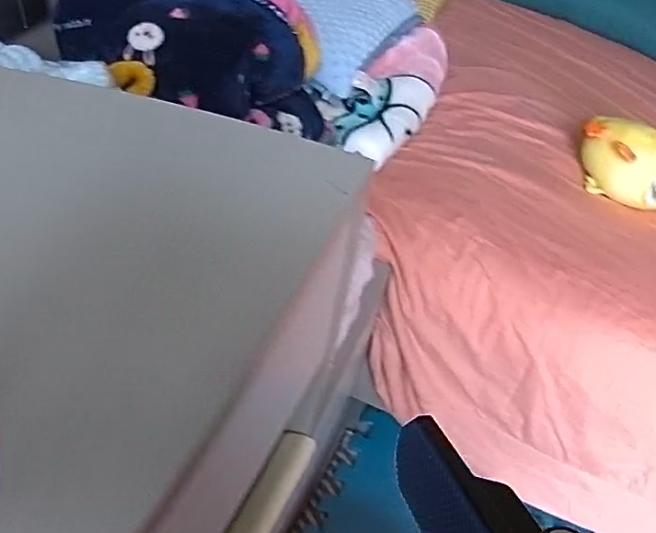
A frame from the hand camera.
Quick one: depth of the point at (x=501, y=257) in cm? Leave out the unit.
72.7
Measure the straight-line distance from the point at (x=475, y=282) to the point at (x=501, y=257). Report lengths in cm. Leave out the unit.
5.0
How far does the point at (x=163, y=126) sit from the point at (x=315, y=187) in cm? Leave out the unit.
10.9
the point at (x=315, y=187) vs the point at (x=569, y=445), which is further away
point at (x=569, y=445)
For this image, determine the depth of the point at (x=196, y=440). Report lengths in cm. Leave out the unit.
19.7
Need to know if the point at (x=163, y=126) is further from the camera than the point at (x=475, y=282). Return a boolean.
false
